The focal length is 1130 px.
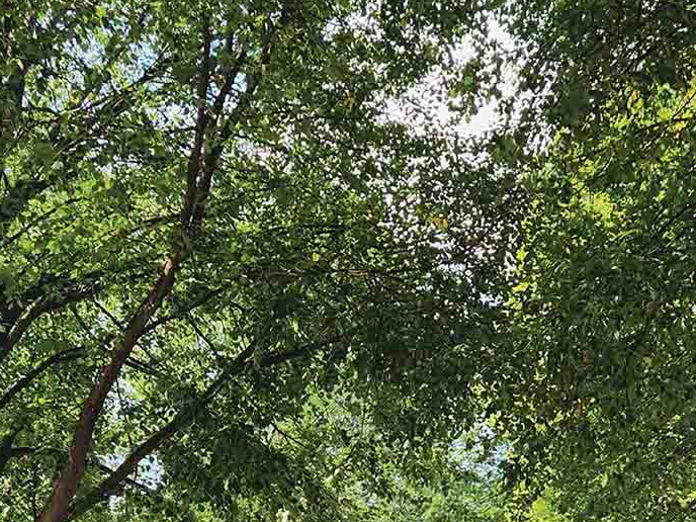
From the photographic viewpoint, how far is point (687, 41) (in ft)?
23.9

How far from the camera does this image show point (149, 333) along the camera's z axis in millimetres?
11797

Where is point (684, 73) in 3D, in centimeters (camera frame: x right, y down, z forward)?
(224, -125, 746)

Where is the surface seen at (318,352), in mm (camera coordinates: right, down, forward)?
(-265, 837, 10364)

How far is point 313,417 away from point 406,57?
511 centimetres

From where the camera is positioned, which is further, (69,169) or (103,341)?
(103,341)

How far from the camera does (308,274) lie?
30.4 feet

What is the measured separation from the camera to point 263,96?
8343 mm

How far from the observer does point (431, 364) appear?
9.30 metres

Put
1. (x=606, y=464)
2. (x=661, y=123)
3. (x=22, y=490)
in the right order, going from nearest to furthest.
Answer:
1. (x=661, y=123)
2. (x=606, y=464)
3. (x=22, y=490)

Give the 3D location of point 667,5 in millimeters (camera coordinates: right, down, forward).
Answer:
(2050, -1640, 7215)

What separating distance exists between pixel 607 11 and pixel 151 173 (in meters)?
3.65

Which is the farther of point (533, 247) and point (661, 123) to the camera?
point (533, 247)

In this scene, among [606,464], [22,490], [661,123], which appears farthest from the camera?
[22,490]

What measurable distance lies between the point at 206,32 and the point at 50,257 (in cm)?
269

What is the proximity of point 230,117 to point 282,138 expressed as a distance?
4.48ft

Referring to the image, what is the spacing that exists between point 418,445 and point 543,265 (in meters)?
2.13

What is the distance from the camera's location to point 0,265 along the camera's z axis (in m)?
8.39

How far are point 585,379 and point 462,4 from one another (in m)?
2.90

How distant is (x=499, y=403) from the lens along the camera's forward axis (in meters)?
9.63

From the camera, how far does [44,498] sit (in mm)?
11951

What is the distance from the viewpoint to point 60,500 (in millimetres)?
8979
